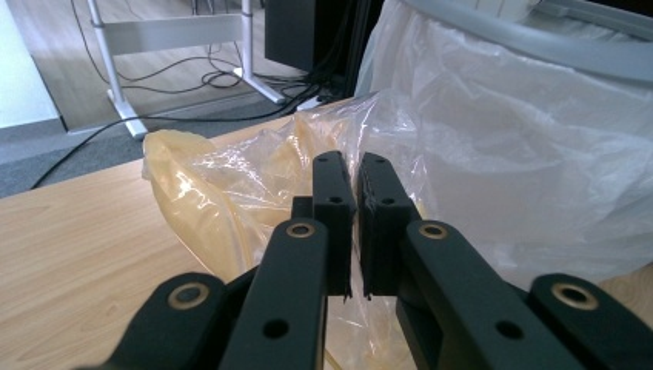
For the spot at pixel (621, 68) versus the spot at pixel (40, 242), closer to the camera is the spot at pixel (621, 68).
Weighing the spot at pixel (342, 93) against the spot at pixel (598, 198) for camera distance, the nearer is the spot at pixel (598, 198).
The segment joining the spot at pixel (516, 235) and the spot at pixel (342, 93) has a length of 71.6in.
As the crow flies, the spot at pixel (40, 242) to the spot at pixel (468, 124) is 15.7in.
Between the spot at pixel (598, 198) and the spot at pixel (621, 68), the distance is 2.5in.
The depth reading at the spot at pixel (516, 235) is 8.0in.
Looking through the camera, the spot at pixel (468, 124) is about 7.6in away.
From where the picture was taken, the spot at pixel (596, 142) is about 6.4in away.
